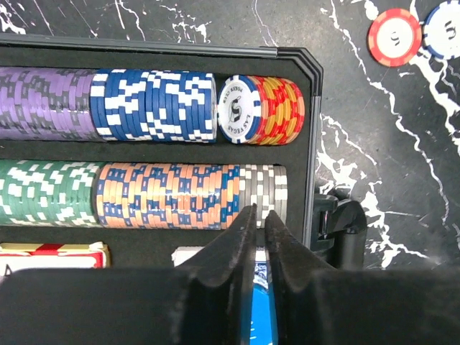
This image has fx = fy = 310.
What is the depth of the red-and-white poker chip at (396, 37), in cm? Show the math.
Real size: about 4.0 cm
Opposite edges: (368, 37), (421, 37)
Apparent size = 421 - 368 = 53 px
Depth = focal length * real size / apparent size = 310 * 4.0 / 53 = 23.4 cm
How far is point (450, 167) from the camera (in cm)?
25.1
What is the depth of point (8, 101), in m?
0.154
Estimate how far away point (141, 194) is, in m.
0.168
